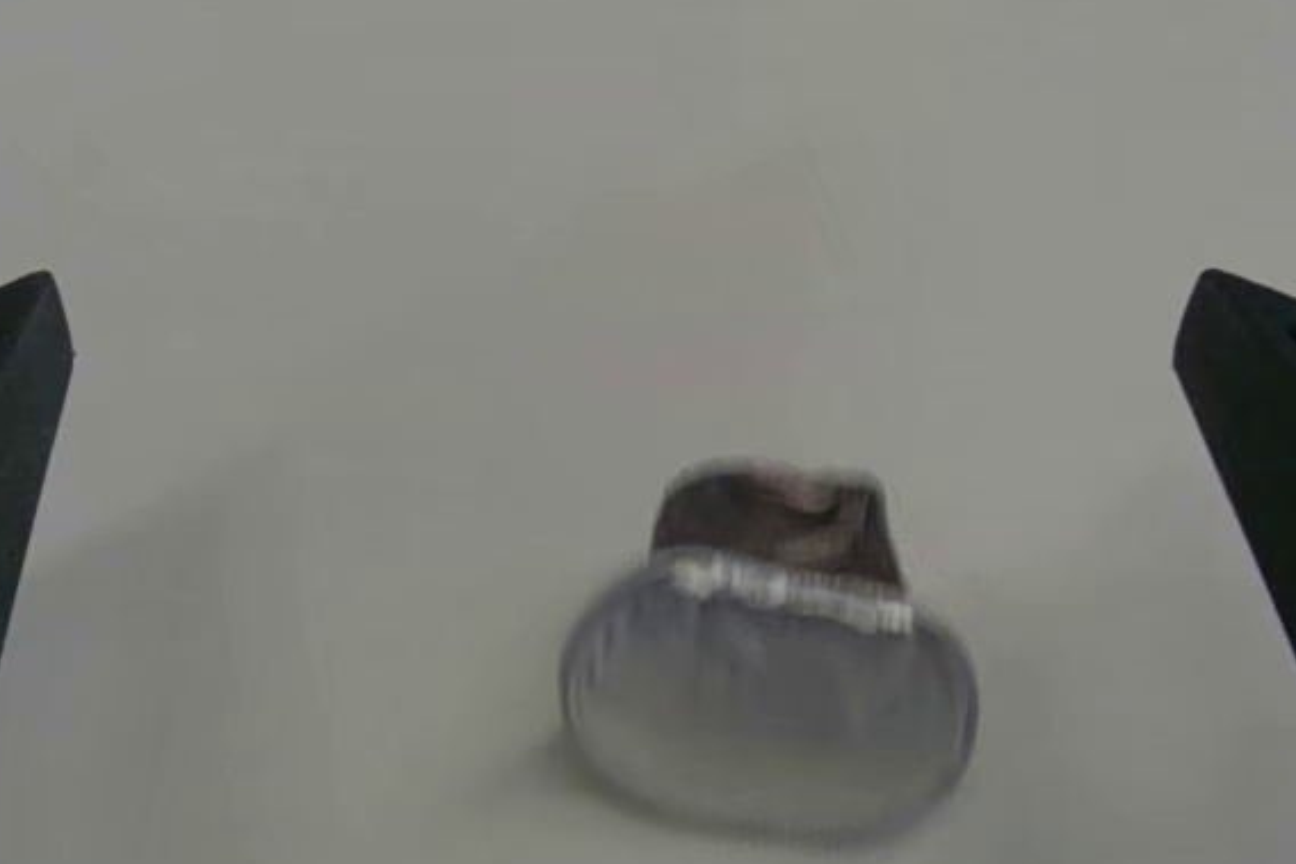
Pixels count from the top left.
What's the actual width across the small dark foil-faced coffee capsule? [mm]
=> 33
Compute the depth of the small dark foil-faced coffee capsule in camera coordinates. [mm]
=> 126
